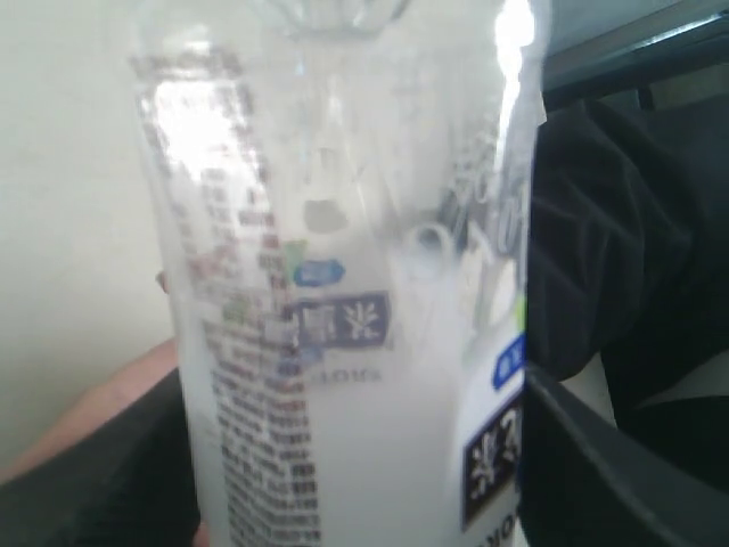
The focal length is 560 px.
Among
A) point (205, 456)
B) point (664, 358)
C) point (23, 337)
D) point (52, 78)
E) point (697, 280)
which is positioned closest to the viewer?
point (205, 456)

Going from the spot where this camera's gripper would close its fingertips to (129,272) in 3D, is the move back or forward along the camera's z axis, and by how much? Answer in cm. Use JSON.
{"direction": "forward", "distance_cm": 10.2}

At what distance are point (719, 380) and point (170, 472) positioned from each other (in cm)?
49.8

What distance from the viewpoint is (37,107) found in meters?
0.207

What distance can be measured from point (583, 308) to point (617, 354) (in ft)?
0.819

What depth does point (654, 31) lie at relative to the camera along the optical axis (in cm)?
108.5

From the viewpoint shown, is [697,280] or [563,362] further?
[697,280]

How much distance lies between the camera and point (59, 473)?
7.3 cm

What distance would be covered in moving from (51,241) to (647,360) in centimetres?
48.7

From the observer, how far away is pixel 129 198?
22.7 centimetres

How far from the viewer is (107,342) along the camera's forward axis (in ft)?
0.693

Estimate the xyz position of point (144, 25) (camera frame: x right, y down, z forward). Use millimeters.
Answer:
(-89, -90, 230)

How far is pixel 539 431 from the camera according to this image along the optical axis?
0.097m

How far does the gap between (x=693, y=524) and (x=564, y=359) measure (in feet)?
0.880

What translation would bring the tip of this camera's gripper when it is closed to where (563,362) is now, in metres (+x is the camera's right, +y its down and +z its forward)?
(0.112, 0.033, 0.200)

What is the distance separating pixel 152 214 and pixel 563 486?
19.5cm

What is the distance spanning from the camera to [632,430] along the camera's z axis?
0.528 meters

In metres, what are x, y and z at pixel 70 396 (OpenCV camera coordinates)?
(-0.102, 0.052, 0.199)

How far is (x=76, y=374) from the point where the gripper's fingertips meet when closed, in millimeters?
132

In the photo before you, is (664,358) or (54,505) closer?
(54,505)

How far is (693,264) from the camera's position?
371mm

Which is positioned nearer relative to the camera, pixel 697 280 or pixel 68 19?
pixel 68 19

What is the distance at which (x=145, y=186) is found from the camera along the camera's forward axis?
23.3 cm

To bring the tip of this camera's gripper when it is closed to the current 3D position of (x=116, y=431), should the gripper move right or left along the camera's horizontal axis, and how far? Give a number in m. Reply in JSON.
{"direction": "left", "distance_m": 0.038}

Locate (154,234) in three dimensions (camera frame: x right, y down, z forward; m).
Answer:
(-0.086, -0.006, 0.233)

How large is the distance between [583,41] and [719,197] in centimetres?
88.1

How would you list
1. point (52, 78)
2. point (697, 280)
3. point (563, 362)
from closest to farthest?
point (52, 78) → point (563, 362) → point (697, 280)
